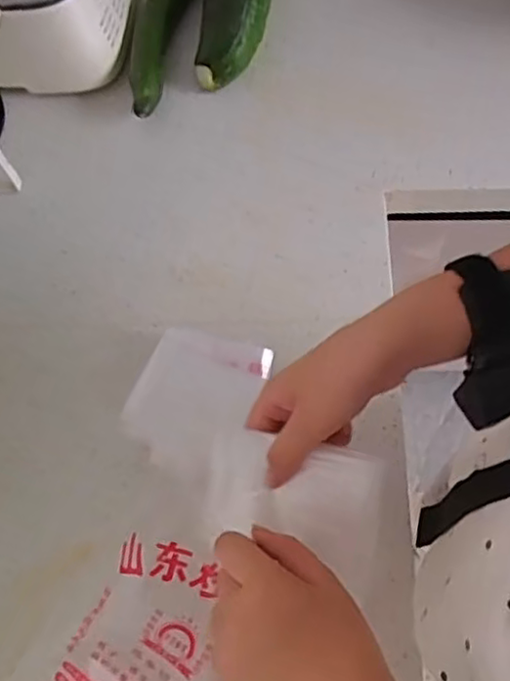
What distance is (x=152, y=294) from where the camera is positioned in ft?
1.972

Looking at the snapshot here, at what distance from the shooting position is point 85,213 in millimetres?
640

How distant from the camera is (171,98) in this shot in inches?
26.20

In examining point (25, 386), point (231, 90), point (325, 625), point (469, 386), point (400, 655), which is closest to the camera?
point (325, 625)

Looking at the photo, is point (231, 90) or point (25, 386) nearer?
point (25, 386)

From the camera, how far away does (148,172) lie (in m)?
0.650

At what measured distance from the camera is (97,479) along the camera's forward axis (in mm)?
535

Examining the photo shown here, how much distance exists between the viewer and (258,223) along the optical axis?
62.3cm

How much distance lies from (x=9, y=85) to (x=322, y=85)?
332 mm

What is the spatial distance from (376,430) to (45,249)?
35.6cm

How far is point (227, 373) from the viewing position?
532mm

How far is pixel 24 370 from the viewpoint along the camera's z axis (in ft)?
1.910

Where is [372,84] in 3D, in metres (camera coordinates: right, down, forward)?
(0.128, -0.278, 0.684)

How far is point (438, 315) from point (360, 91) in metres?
0.394

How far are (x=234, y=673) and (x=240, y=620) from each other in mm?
23

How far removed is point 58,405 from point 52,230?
0.584 feet

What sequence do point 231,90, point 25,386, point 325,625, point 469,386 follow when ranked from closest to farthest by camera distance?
point 325,625, point 469,386, point 25,386, point 231,90

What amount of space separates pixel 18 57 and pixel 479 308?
0.528m

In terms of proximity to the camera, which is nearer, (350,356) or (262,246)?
(350,356)

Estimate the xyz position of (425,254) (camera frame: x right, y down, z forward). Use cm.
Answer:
(33.2, -16.7, 123.0)

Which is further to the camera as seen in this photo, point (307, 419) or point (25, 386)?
point (25, 386)

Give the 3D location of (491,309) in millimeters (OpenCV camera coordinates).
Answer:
(139, -18, 371)

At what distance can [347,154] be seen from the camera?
2.093 feet
